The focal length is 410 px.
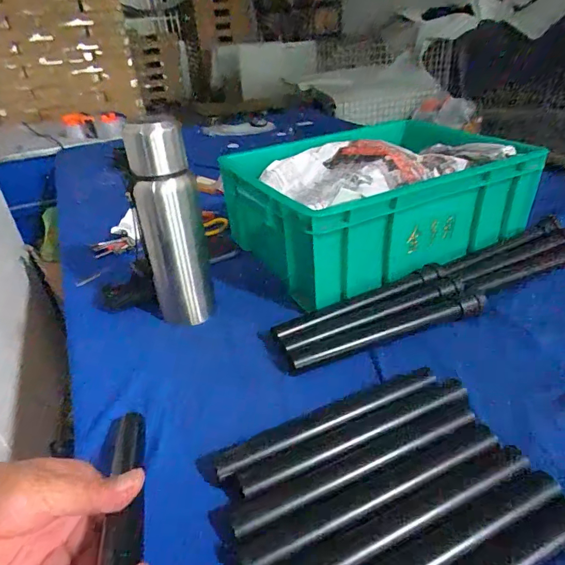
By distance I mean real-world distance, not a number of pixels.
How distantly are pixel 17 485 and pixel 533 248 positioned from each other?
2.126 ft

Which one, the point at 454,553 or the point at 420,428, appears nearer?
the point at 454,553

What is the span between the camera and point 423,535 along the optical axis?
0.279 meters

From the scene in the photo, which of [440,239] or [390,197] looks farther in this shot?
[440,239]

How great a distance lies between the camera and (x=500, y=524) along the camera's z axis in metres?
0.281

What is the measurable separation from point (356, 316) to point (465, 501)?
0.225 metres

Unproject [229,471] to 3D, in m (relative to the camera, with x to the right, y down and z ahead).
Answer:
(-0.042, 0.151, 0.330)

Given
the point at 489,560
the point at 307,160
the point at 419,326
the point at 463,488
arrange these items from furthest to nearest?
the point at 307,160
the point at 419,326
the point at 463,488
the point at 489,560

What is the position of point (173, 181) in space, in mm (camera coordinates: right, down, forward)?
(-117, -109, 444)

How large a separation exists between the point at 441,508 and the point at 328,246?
0.283m

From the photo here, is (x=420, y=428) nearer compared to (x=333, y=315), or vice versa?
(x=420, y=428)

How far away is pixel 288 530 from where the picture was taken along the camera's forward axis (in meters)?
0.288

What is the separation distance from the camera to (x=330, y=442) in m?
0.346

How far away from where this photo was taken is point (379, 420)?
14.25 inches

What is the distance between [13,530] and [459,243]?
0.571 metres

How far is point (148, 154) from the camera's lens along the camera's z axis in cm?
43.0

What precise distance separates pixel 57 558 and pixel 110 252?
1.652 feet

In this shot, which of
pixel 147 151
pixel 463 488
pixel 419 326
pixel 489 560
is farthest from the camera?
pixel 419 326

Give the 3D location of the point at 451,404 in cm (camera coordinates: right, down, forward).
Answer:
(15.2, 11.0, 37.0)

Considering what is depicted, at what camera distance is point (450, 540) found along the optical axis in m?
0.275

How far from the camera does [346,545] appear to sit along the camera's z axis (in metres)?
0.278

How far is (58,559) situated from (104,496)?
0.065 metres

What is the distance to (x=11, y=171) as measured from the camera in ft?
4.881
